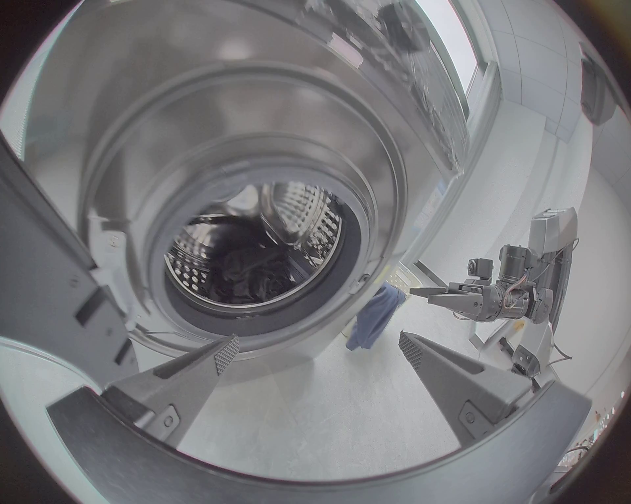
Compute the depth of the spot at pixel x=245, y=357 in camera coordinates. 32.5 cm.
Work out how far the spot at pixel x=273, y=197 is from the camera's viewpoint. 44.8 cm.
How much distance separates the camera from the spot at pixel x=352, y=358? 65.9 cm.
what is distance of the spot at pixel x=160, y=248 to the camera 11.7 cm.
